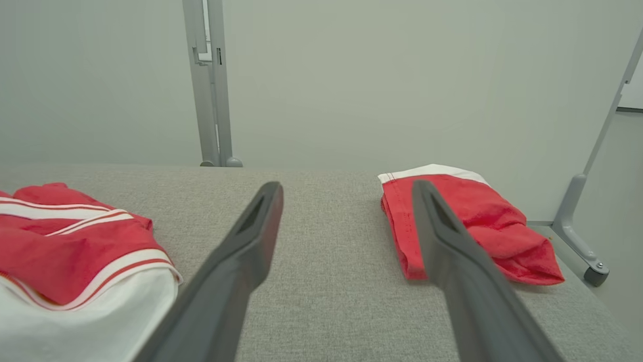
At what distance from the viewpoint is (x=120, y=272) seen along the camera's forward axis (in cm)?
22.5

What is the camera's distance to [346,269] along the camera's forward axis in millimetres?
304

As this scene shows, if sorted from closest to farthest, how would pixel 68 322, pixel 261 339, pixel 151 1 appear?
pixel 68 322 < pixel 261 339 < pixel 151 1

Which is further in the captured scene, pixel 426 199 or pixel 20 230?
pixel 20 230

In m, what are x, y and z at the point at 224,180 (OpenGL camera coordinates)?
(-0.126, 0.000, -0.428)

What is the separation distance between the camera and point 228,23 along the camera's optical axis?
0.583 meters

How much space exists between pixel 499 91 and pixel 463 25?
0.583 feet

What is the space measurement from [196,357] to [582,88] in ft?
3.073

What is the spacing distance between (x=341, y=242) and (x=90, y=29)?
1.959 feet

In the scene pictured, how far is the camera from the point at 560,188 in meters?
0.845

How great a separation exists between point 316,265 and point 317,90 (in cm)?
44.0

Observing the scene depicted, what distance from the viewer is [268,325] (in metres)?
0.250

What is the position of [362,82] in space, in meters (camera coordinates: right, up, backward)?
(0.086, 0.203, -0.656)

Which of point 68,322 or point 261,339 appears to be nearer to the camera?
point 68,322

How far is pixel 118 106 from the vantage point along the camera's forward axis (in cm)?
64.0

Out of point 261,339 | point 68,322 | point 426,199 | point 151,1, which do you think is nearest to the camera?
point 426,199

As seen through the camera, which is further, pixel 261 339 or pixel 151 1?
pixel 151 1

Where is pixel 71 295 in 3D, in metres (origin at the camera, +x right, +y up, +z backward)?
(-0.163, -0.075, -0.215)

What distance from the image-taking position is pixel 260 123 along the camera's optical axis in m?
0.684

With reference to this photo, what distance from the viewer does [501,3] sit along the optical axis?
59.8 cm

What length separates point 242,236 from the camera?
85 millimetres

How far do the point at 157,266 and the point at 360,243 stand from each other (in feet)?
0.613
